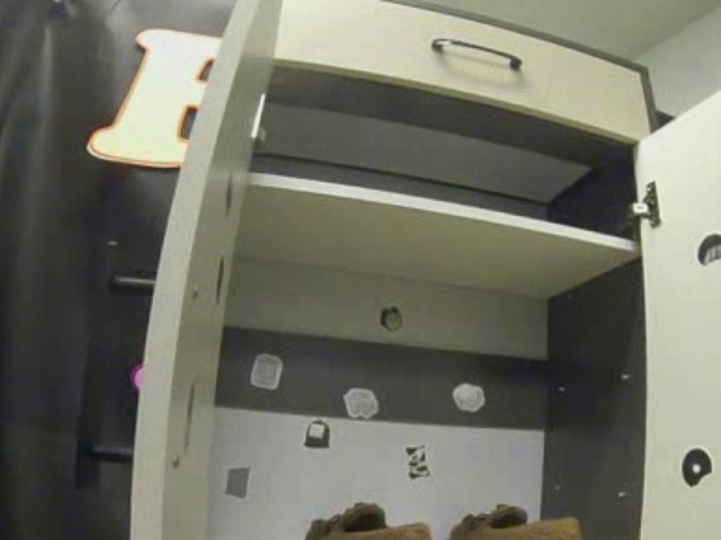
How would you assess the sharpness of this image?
The image is somewhat soft and grainy, with little fine detail.

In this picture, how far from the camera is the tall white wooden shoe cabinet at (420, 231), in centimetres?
68.9

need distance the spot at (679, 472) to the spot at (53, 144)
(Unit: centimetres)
101.7

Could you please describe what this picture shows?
The picture shows an open light and dark cabinet with a drawer at the top, a shelf inside, several stickers on its interior, and two brown objects at the bottom edge, beside a dark surface bearing a large pale letter with an orange outline.

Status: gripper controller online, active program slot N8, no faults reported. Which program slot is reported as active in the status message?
The active program slot is N8.

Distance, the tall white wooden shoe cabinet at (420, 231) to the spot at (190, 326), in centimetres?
43.2

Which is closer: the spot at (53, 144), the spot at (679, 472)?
spot at (679, 472)

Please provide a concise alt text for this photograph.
An open cabinet with a pale shelf, a drawer above it, and stickers on its back panel and door.

